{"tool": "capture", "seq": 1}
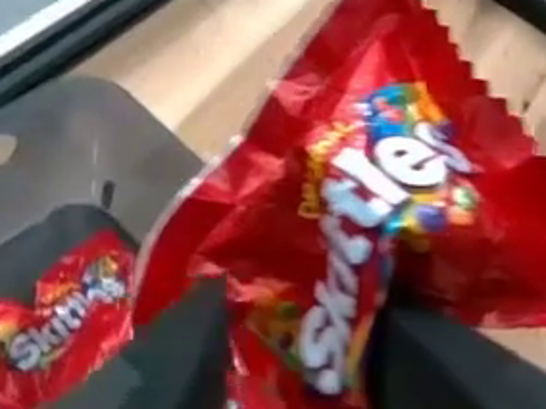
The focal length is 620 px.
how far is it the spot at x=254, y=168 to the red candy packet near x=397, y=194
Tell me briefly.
It's about 1.0 inches.

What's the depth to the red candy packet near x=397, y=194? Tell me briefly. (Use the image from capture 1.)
3.5 inches, roughly.

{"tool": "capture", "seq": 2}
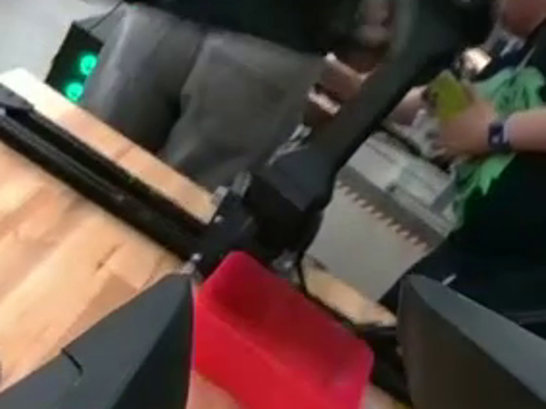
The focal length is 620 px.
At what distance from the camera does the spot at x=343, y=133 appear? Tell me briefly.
I'd say 26.0 inches.

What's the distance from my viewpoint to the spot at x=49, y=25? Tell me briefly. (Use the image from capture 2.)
130.5 inches or so.

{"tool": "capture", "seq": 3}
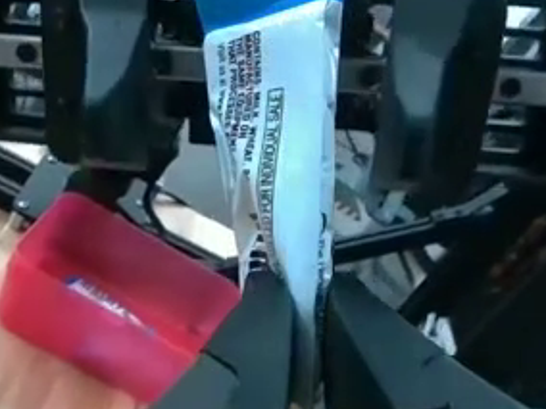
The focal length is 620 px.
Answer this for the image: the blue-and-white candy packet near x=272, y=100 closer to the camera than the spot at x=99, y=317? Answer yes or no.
Yes.

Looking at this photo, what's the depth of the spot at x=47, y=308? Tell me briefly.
17.9 inches.

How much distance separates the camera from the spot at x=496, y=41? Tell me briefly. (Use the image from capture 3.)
Looks like 6.3 inches.

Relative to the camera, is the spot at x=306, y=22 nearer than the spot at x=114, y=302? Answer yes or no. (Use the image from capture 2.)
Yes.

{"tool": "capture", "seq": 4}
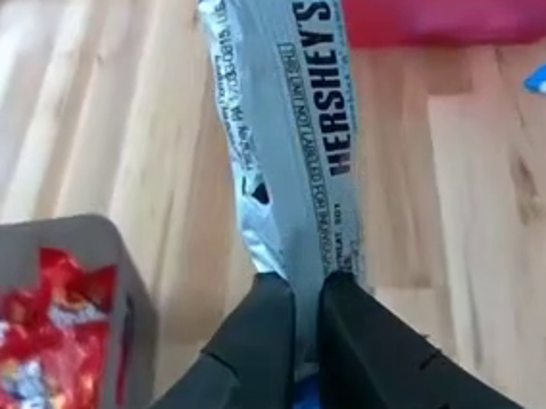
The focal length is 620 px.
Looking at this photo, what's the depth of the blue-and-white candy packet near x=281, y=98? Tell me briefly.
Somewhere near 4.0 inches.

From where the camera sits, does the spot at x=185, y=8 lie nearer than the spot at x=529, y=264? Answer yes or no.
No.

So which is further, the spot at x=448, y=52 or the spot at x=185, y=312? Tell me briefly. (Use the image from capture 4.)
I think the spot at x=448, y=52.

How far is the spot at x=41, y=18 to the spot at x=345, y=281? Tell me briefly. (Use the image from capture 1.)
About 12.9 inches.

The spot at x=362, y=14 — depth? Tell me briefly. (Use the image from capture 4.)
I'd say 17.4 inches.

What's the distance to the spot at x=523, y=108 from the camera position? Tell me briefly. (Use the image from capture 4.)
Its depth is about 16.4 inches.

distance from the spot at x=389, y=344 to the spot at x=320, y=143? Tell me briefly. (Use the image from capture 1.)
1.2 inches or so.

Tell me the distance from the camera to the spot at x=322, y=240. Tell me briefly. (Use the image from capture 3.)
Its depth is about 3.9 inches.

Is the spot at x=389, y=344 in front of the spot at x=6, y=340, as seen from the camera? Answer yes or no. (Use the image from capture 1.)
Yes.

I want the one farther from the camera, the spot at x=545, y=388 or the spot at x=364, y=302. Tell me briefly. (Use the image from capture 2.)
The spot at x=364, y=302 is further away.

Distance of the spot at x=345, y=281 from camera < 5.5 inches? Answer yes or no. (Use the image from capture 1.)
Yes.

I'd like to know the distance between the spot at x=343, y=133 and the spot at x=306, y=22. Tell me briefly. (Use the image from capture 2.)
Around 14.7 inches.

